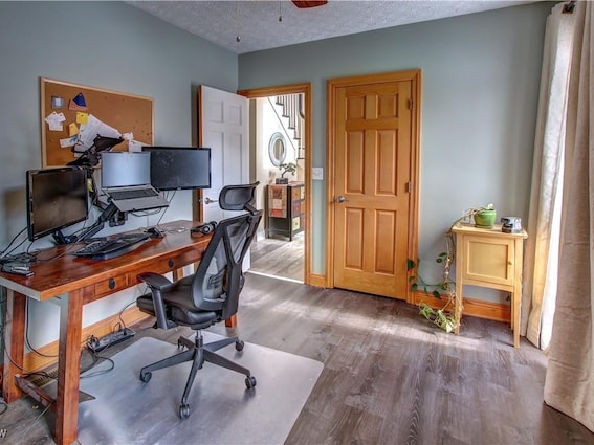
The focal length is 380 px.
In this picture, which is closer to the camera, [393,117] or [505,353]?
[505,353]

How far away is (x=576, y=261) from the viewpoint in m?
1.92

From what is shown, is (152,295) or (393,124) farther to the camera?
(393,124)

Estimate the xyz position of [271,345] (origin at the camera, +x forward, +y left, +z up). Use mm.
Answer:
(2691, 180, -864)

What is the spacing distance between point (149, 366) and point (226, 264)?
2.53 ft

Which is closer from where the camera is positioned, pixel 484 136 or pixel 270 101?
pixel 484 136

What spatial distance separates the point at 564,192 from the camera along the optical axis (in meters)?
2.07

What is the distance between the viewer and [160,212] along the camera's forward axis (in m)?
3.22

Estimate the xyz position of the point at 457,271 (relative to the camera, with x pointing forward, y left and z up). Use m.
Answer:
(2.91, -1.20, -0.37)

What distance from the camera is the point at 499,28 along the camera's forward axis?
2.99m

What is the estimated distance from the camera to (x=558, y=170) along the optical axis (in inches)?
104

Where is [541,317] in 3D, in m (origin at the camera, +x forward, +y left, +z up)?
(2.72, -1.69, -0.66)

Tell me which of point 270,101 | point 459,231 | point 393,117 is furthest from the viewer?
point 270,101

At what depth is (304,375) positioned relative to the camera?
2306 mm

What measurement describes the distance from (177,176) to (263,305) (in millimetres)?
1356

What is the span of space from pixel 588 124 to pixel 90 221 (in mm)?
2970

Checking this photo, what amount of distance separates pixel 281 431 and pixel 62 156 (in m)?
2.12

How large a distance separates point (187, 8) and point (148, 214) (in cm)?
163

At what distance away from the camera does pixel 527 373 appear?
7.80 ft

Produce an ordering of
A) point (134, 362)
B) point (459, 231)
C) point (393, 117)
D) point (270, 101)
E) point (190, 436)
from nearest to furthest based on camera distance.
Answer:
1. point (190, 436)
2. point (134, 362)
3. point (459, 231)
4. point (393, 117)
5. point (270, 101)

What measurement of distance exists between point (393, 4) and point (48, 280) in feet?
9.50

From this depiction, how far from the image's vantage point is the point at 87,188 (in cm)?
241

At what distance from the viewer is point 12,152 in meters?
2.15
